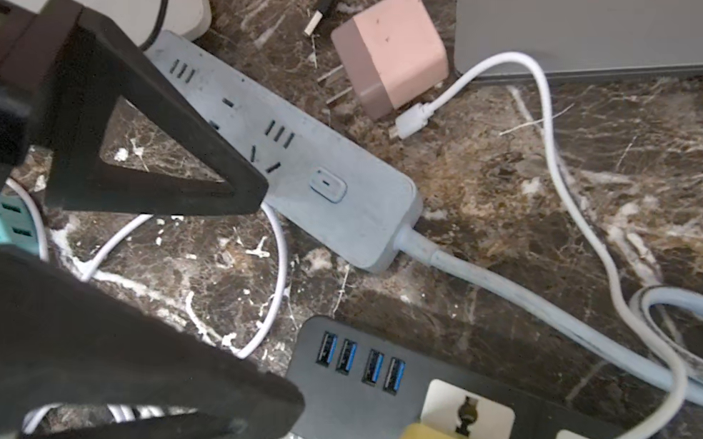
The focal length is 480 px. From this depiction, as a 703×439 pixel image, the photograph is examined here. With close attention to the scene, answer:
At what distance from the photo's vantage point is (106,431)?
113 mm

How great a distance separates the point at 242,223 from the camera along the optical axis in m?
0.266

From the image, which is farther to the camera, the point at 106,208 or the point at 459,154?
the point at 459,154

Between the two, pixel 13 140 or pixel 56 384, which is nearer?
pixel 56 384

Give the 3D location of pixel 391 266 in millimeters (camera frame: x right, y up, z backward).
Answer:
(20, -22, -234)

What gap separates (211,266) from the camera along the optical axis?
266mm

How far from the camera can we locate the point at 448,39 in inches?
9.82

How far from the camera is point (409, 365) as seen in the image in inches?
7.53

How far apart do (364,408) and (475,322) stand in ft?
0.208

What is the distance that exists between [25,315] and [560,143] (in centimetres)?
21.1

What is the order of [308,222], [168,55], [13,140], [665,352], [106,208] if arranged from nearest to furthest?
[13,140] < [665,352] < [106,208] < [308,222] < [168,55]

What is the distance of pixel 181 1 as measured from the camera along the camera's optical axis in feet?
0.968

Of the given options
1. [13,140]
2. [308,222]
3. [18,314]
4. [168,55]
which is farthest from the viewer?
[168,55]

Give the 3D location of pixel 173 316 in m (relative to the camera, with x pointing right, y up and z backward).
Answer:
(-0.097, -0.051, -0.267)

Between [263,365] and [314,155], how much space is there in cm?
10.2

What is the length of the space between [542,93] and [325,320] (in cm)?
13.5

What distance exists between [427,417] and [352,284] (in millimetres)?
75

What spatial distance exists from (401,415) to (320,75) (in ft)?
0.564

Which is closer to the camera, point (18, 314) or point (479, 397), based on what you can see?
point (18, 314)

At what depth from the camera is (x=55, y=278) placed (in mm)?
87

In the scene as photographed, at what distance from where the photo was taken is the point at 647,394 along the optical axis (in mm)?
186

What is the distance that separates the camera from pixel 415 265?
0.230 metres

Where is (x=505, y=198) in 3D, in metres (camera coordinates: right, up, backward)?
(0.073, 0.009, -0.223)
